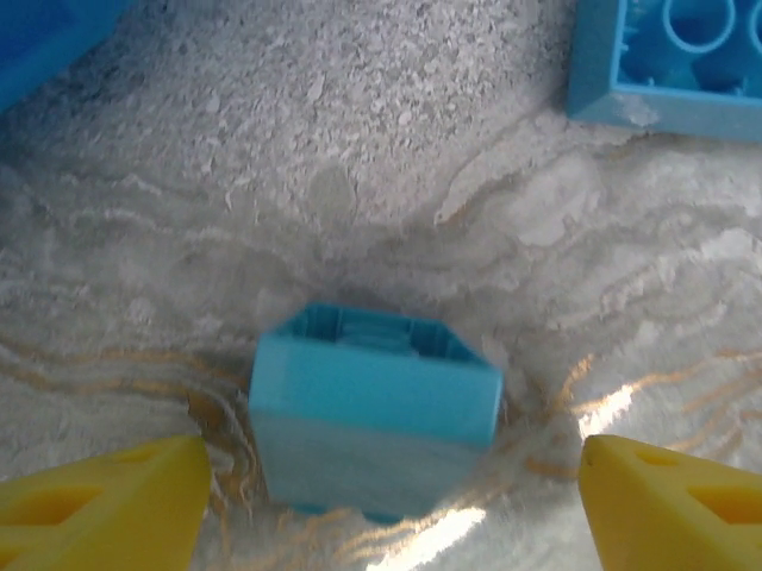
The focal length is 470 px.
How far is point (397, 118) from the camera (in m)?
0.103
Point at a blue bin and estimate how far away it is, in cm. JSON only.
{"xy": [45, 35], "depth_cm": 7.3}
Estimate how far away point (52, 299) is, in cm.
10.3
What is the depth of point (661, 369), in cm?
10.9
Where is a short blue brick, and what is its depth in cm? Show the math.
Location: (374, 407)
Opposite edges: (249, 396), (493, 433)
Size in the image = √((493 − 249)² + (433 − 396)²) = 247 px
Physical size ≈ 3.1 cm
Depth = focal length × physical size ÷ size in the image = 470 × 3.1 ÷ 247 = 5.9 cm
